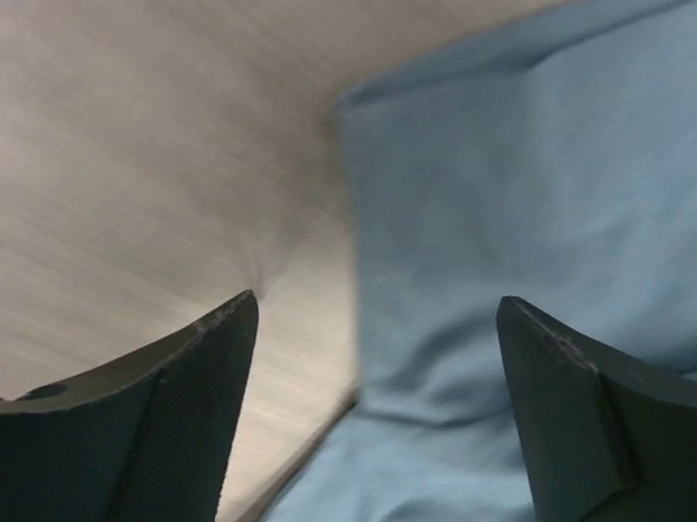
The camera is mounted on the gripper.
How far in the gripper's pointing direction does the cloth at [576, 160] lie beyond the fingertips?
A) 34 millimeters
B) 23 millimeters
A
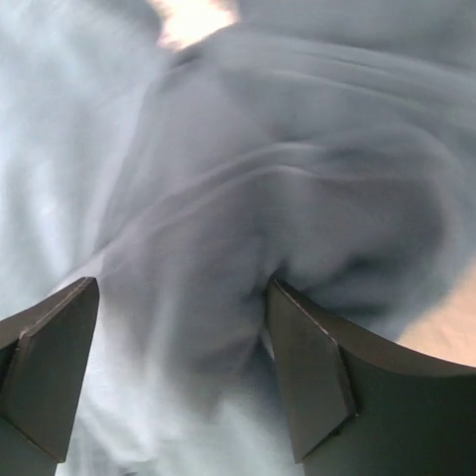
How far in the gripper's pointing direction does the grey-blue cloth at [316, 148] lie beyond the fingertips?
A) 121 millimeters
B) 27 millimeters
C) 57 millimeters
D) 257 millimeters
B
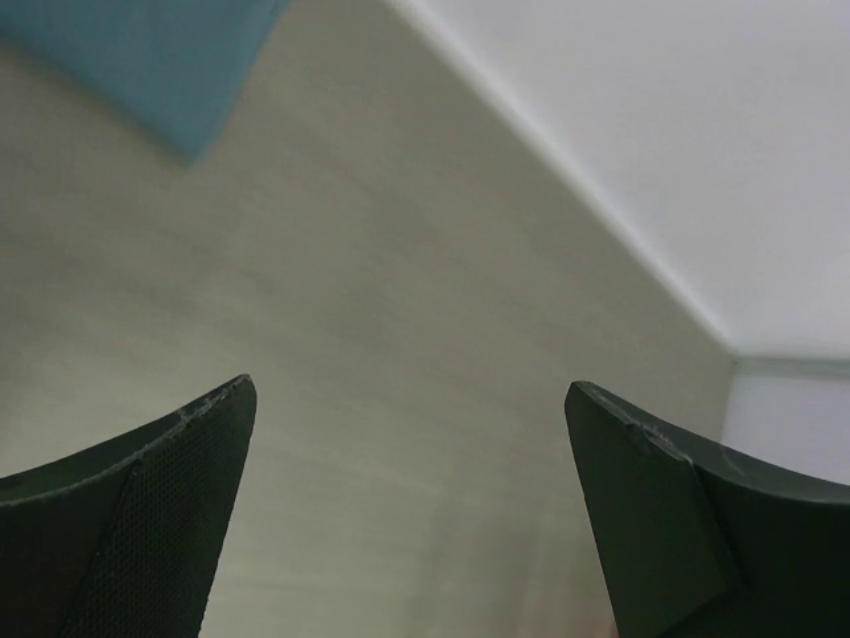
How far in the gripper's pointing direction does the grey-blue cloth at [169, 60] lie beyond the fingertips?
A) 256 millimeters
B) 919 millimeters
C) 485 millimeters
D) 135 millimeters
A
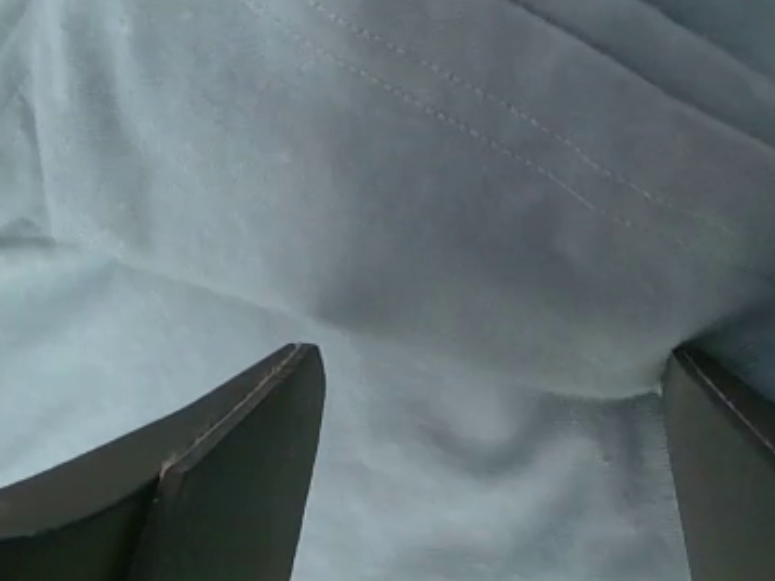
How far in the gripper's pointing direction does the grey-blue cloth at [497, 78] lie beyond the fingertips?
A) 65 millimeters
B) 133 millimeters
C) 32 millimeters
C
